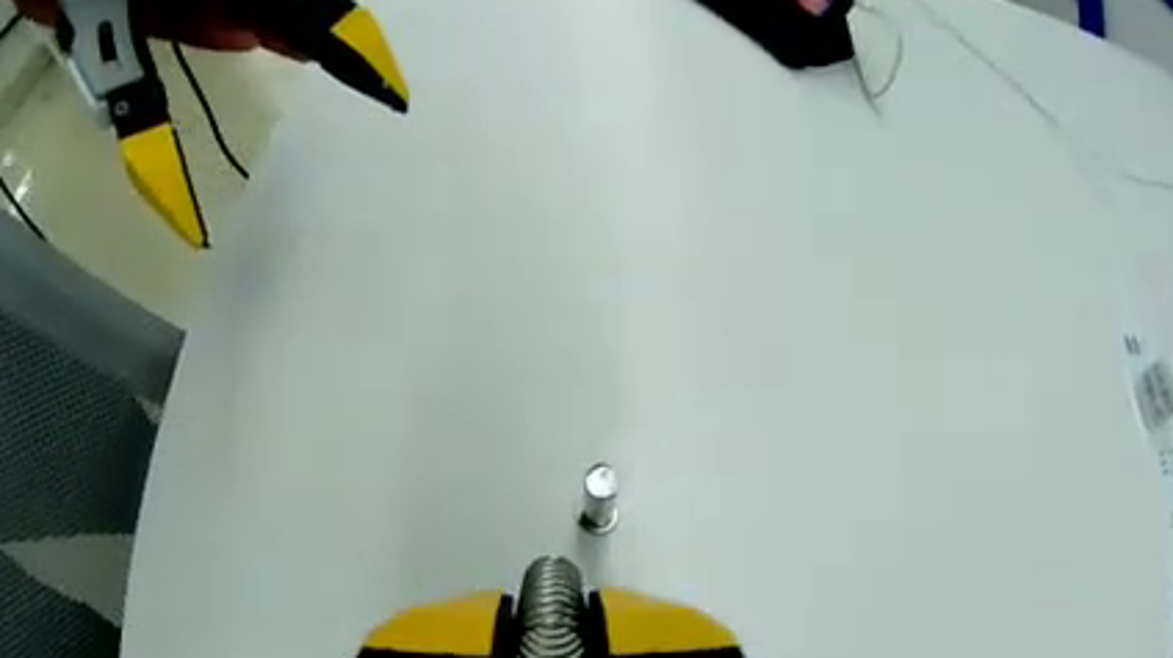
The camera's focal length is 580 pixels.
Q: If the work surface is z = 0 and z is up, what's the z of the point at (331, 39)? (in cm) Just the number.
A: 12.4
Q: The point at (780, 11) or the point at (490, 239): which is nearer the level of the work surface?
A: point at (490, 239)
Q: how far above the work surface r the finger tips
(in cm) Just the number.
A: 9.5
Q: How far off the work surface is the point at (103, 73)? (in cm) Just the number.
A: 15.9
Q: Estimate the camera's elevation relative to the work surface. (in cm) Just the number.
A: 23.4
